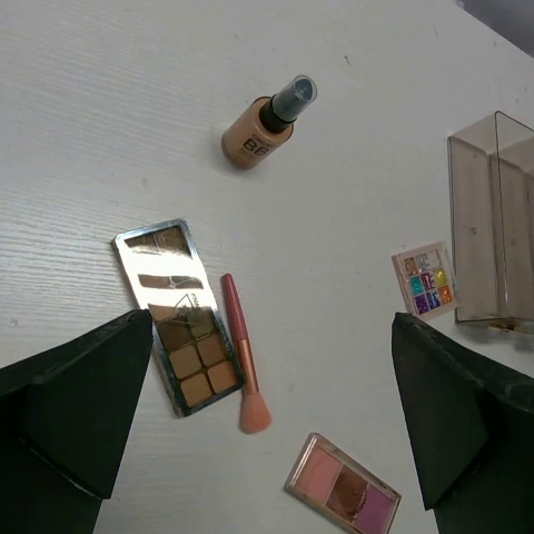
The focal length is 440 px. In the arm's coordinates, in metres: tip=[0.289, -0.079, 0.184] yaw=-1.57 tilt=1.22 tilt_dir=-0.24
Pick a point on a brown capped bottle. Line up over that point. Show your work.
Brown capped bottle: pixel (266, 122)
Going straight down, the gripper lands at: (138, 352)
Offset right in the image: about 0.057 m
Offset up in the image: about 0.158 m
Image right, in the arm's axes = (cos(yaw), sin(yaw)) = (cos(-1.57), sin(-1.57)) = (0.001, -1.000)
Image up, in the arm's axes = (-sin(yaw), cos(yaw)) = (1.000, 0.001)
Move = offset right * image right + offset up * image up = 0.057 * (0.001, -1.000) + 0.158 * (1.000, 0.001) = (0.158, -0.057) m
Target = tip + move = (0.289, -0.079) + (0.158, -0.057) = (0.447, -0.136) m
Length of the move = sqrt(0.158^2 + (-0.057)^2) = 0.168 m
Lined up before moving (within 0.02 m)? 0.168 >= 0.02, so no
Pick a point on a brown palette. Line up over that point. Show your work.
Brown palette: pixel (180, 323)
Going straight down, the gripper lands at: (138, 352)
Offset right in the image: about 0.025 m
Offset up in the image: about 0.021 m
Image right, in the arm's axes = (cos(yaw), sin(yaw)) = (cos(-1.57), sin(-1.57)) = (0.001, -1.000)
Image up, in the arm's axes = (-sin(yaw), cos(yaw)) = (1.000, 0.001)
Move = offset right * image right + offset up * image up = 0.025 * (0.001, -1.000) + 0.021 * (1.000, 0.001) = (0.021, -0.025) m
Target = tip + move = (0.289, -0.079) + (0.021, -0.025) = (0.310, -0.104) m
Length of the move = sqrt(0.021^2 + (-0.025)^2) = 0.033 m
Lined up before moving (within 0.02 m)? 0.033 >= 0.02, so no
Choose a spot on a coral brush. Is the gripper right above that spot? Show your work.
Coral brush: pixel (241, 356)
Going straight down, the gripper lands at: (138, 352)
Offset right in the image: about 0.072 m
Offset up in the image: about 0.000 m
Image right, in the arm's axes = (cos(yaw), sin(yaw)) = (cos(-1.57), sin(-1.57)) = (0.001, -1.000)
Image up, in the arm's axes = (-sin(yaw), cos(yaw)) = (1.000, 0.001)
Move = offset right * image right + offset up * image up = 0.072 * (0.001, -1.000) + 0.000 * (1.000, 0.001) = (0.000, -0.072) m
Target = tip + move = (0.289, -0.079) + (0.000, -0.072) = (0.289, -0.151) m
Length of the move = sqrt(0.000^2 + (-0.072)^2) = 0.072 m
Lined up (within 0.02 m)? 0.072 >= 0.02, so no
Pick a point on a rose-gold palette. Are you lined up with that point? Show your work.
Rose-gold palette: pixel (344, 487)
Going straight down, the gripper lands at: (138, 352)
Offset right in the image: about 0.167 m
Offset up in the image: about -0.099 m
Image right, in the arm's axes = (cos(yaw), sin(yaw)) = (cos(-1.57), sin(-1.57)) = (0.001, -1.000)
Image up, in the arm's axes = (-sin(yaw), cos(yaw)) = (1.000, 0.001)
Move = offset right * image right + offset up * image up = 0.167 * (0.001, -1.000) + (-0.099) * (1.000, 0.001) = (-0.099, -0.167) m
Target = tip + move = (0.289, -0.079) + (-0.099, -0.167) = (0.190, -0.246) m
Length of the move = sqrt((-0.099)^2 + (-0.167)^2) = 0.194 m
Lined up (within 0.02 m)? 0.194 >= 0.02, so no
